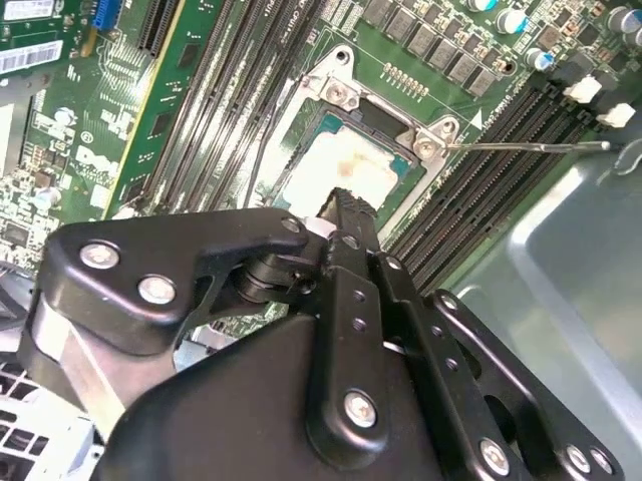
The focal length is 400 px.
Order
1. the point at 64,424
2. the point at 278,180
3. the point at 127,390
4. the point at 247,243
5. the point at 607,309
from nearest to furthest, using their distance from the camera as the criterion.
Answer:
the point at 127,390 < the point at 247,243 < the point at 607,309 < the point at 278,180 < the point at 64,424

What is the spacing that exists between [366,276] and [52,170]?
0.168m

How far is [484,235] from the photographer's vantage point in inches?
8.06

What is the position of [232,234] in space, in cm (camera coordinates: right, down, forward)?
(-2.1, -0.1, 9.5)

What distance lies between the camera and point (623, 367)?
13.3cm

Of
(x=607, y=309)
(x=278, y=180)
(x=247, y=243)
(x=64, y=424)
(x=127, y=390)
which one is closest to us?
(x=127, y=390)

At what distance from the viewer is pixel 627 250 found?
151 mm

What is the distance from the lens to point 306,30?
0.156 meters

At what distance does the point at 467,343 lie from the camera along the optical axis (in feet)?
0.350

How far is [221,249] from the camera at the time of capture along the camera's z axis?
9.0 cm

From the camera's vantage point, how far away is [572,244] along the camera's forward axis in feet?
0.571

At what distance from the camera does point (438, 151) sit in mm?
180

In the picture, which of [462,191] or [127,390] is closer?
[127,390]

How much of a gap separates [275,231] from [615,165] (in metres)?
0.155

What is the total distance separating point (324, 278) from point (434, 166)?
0.109 m

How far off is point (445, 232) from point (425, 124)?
59mm

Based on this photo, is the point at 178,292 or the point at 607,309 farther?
the point at 607,309

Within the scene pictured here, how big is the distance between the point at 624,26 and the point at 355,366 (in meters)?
0.170

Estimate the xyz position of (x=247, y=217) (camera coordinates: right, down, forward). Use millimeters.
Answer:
(-19, -5, 105)

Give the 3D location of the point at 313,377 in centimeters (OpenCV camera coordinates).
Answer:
(-0.1, 2.4, 6.8)

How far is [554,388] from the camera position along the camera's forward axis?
0.491 feet

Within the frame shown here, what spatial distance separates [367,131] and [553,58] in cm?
8.0

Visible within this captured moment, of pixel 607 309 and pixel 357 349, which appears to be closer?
pixel 357 349
